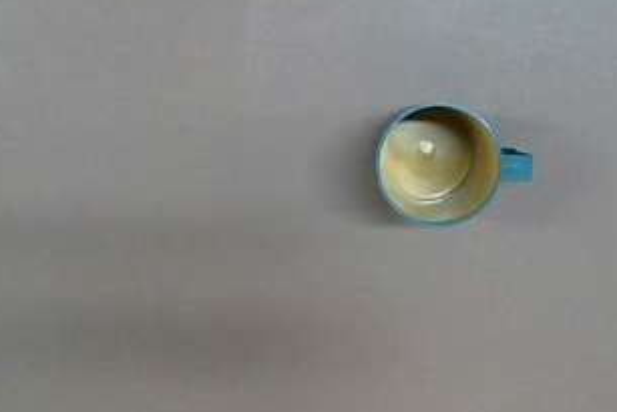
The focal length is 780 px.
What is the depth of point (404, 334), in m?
0.620
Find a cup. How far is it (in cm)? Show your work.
Position in the image: (445, 161)
Edges: (385, 198), (490, 128)
Span in pixels = sqrt((490 - 385)^2 + (198 - 128)^2) = 126 px
True span: about 9.5 cm
Depth = focal length * true span / span in pixels = 780 * 9.5 / 126 = 58.8 cm
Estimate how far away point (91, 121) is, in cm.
60.0
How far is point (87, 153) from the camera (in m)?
0.604
